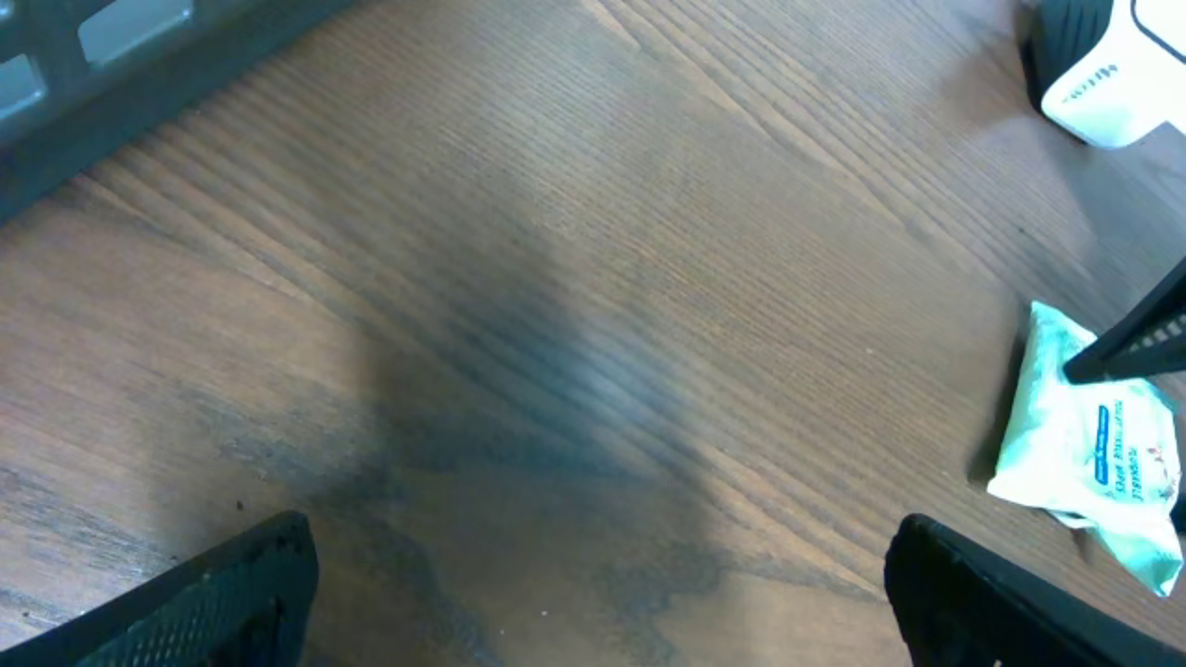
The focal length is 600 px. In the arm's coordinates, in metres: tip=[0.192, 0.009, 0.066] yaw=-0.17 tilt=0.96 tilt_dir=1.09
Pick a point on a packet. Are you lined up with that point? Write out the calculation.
Packet: pixel (1088, 465)
Going straight down, the gripper lands at: (476, 572)
Gap right in the picture ≈ 0.240 m
Gap up in the picture ≈ 0.047 m
Picture right, in the arm's axes = (cos(yaw), sin(yaw)) = (cos(-0.17), sin(-0.17)) = (0.986, -0.169)
Picture up, in the arm's axes = (-sin(yaw), cos(yaw)) = (0.169, 0.986)
Move = gap right × picture right + gap up × picture up = 0.240 × (0.986, -0.169) + 0.047 × (0.169, 0.986) = (0.245, 0.006) m
Goal = tip + move = (0.192, 0.009) + (0.245, 0.006) = (0.437, 0.015) m
Distance to move = √(0.245² + 0.006²) = 0.245 m
Lined up (within 0.02 m)? 0.245 ≥ 0.02, so no
